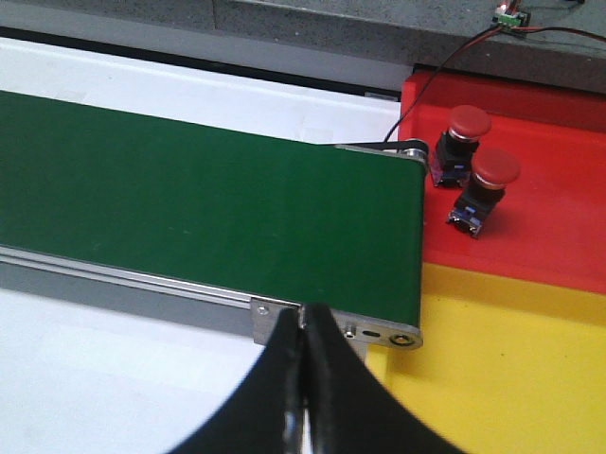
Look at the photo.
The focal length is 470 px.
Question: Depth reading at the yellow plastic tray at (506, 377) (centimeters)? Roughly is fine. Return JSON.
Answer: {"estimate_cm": 35}

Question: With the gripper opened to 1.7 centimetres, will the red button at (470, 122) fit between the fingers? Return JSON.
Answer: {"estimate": false}

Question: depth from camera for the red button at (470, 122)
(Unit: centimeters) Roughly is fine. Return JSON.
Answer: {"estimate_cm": 41}

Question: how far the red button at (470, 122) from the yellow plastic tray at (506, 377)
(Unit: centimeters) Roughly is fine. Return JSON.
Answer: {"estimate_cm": 21}

